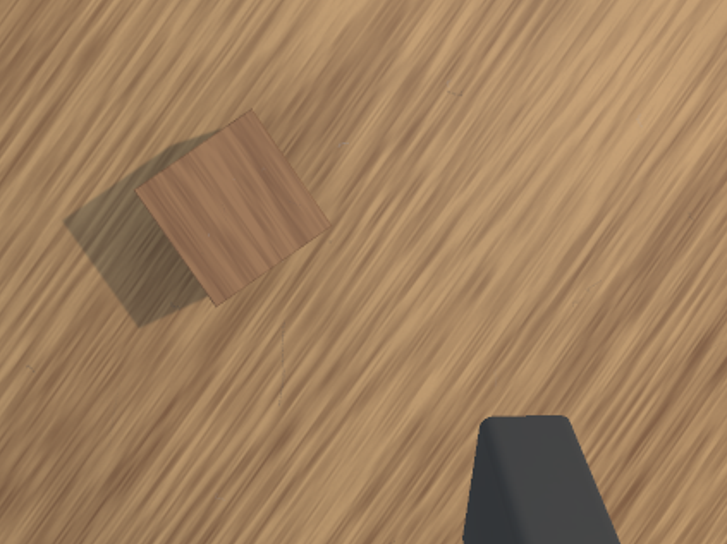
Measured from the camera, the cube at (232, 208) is 0.205 metres away.
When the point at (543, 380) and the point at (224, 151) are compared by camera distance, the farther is the point at (543, 380).
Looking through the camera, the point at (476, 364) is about 0.250 metres away.
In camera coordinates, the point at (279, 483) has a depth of 0.242 metres.
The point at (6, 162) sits 0.224 metres from the camera.
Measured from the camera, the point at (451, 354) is 0.249 metres away.
